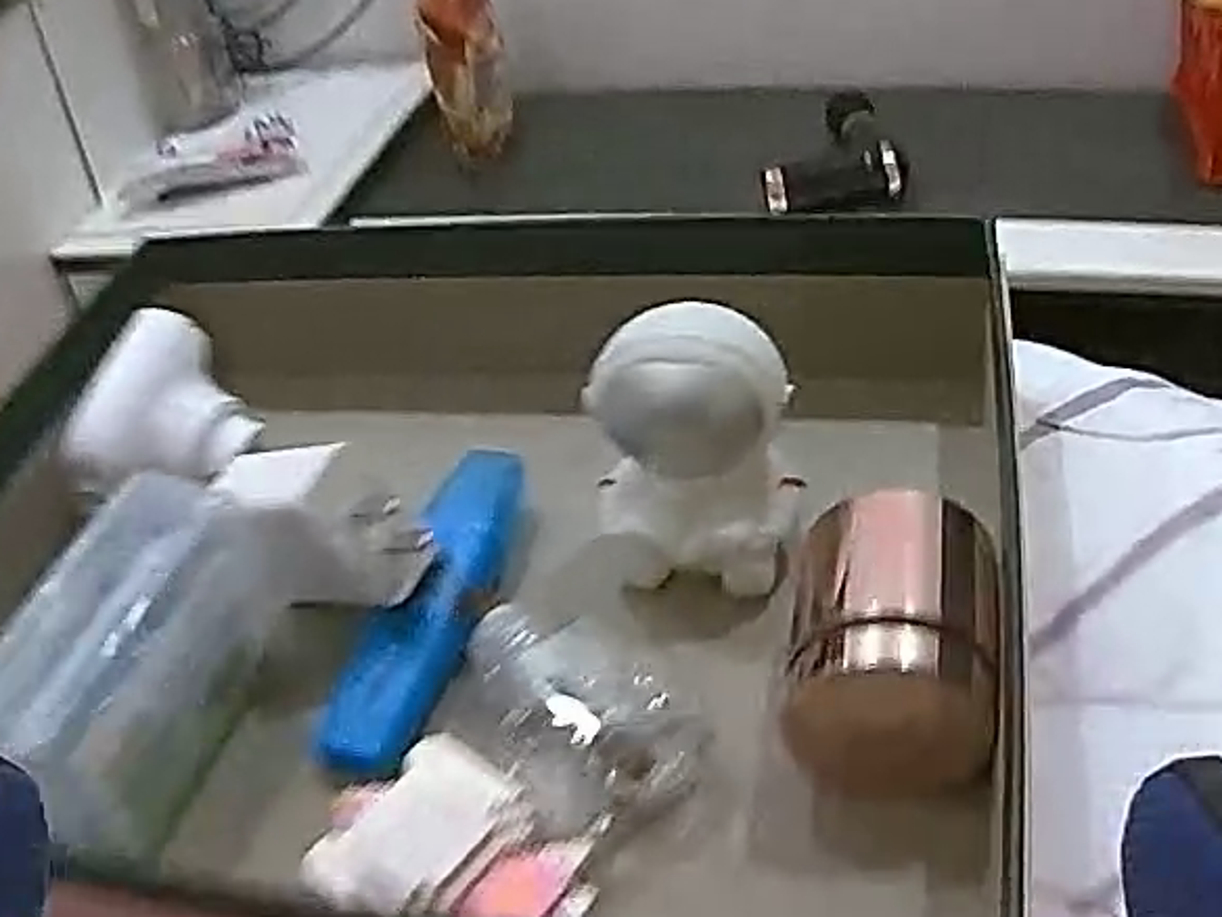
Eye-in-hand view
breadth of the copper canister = 4.5 centimetres.
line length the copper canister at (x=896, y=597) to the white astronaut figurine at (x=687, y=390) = 7.4 centimetres.
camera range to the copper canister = 26.2 centimetres.
